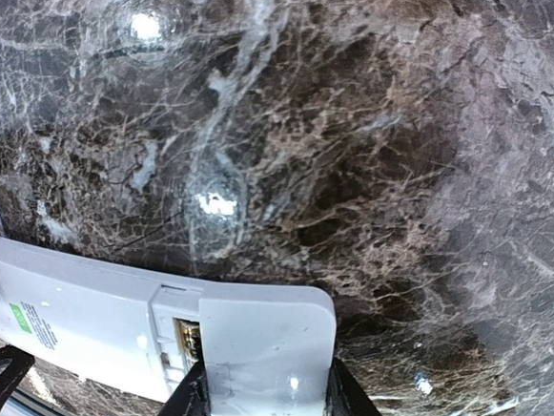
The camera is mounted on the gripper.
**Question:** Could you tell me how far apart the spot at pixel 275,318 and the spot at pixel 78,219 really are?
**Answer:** They're about 7.0 centimeters apart.

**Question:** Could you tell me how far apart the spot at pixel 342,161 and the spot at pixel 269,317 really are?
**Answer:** They're about 4.3 centimeters apart.

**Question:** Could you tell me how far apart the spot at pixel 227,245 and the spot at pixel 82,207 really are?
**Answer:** They're about 4.9 centimeters apart.

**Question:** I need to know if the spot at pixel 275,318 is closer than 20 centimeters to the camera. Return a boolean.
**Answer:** true

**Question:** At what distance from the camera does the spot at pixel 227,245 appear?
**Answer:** Somewhere near 8.9 centimeters.

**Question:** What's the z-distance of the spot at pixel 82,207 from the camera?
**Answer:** Its depth is about 9.1 centimeters.

